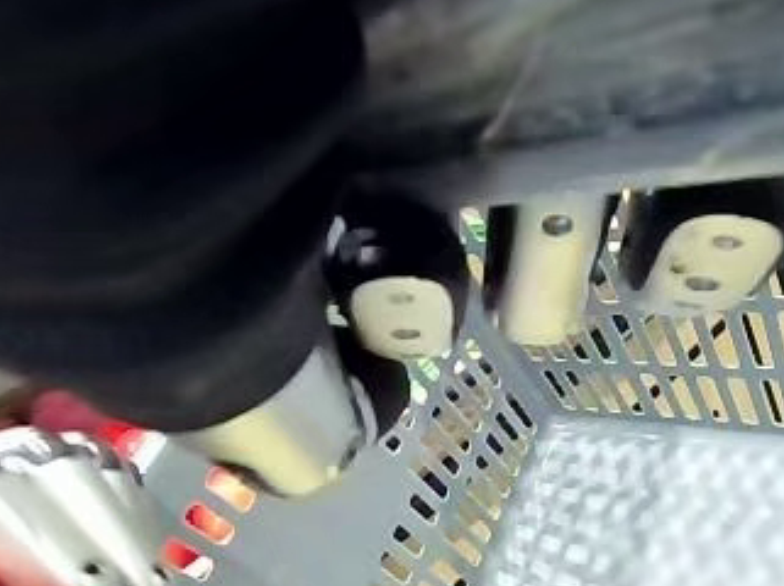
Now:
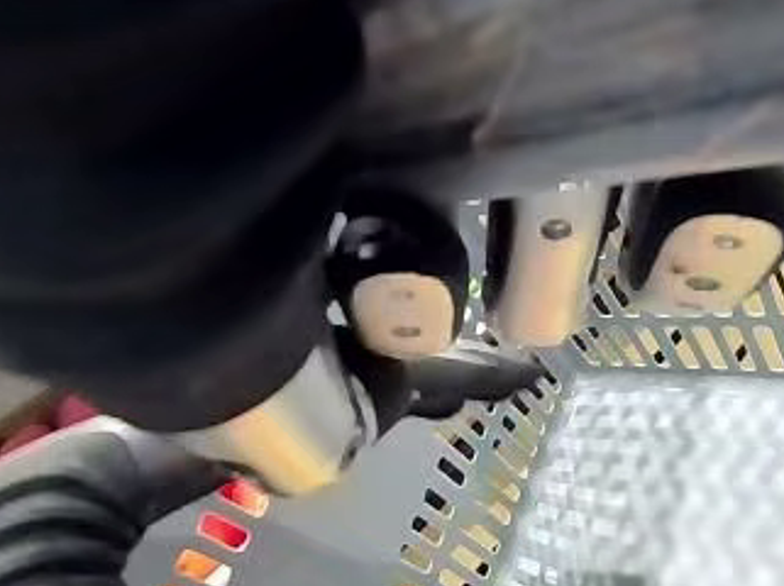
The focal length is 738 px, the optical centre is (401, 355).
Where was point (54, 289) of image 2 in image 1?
on the gripper
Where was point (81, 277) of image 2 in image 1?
on the gripper
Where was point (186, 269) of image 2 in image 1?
on the gripper
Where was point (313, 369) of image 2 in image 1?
on the gripper
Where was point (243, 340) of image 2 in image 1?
on the gripper
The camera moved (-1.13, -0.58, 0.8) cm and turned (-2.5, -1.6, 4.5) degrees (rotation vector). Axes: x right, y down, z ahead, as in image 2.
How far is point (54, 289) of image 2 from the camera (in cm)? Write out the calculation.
Match in image 1: it moves with the camera, so can't triangulate
Estimated depth ≈ 6.4 cm
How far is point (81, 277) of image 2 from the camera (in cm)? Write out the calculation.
Match in image 1: it moves with the camera, so can't triangulate
Estimated depth ≈ 6.3 cm
